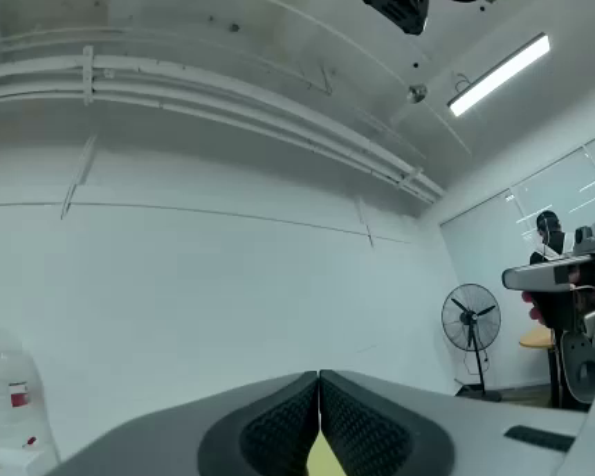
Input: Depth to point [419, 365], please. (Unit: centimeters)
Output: 164.7
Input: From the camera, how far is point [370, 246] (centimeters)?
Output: 207.0
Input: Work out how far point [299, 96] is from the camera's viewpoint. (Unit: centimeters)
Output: 205.0
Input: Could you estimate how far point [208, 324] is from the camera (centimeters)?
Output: 103.1
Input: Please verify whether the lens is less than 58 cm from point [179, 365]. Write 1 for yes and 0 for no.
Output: 0
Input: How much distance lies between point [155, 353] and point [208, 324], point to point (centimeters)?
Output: 31.2
